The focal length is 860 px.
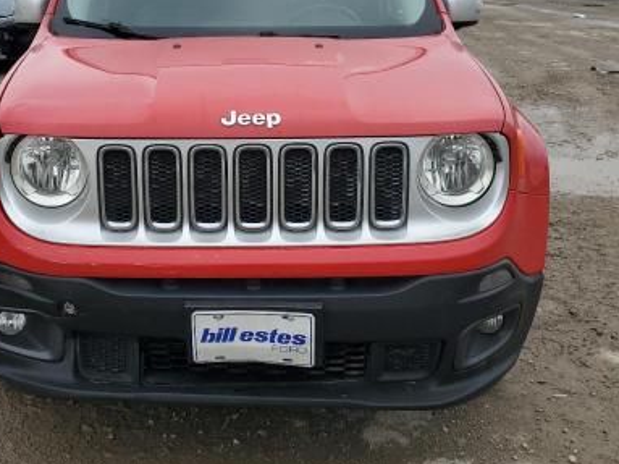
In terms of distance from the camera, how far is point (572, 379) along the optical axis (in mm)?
3586

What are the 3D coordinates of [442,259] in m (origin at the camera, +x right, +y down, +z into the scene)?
(0.38, 0.08, 2.53)

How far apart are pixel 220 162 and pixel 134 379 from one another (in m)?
0.70

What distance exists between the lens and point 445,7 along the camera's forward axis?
12.7 feet

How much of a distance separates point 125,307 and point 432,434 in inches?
51.6

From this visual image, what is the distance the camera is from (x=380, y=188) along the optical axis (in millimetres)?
2576

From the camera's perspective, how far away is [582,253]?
16.3 ft

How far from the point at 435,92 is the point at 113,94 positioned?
1005 mm

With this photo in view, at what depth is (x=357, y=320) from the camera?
8.16 feet

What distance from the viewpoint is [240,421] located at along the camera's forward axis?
10.5ft

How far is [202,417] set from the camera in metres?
3.19

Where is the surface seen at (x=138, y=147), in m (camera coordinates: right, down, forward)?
(-0.50, -0.24, 2.46)

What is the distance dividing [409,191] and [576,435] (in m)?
1.22

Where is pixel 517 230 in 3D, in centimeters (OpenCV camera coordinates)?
(63, -1, 267)

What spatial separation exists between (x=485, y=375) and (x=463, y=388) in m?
0.09

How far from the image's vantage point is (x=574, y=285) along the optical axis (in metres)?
4.50

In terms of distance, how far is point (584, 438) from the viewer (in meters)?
3.18

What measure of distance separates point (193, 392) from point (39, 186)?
78 cm
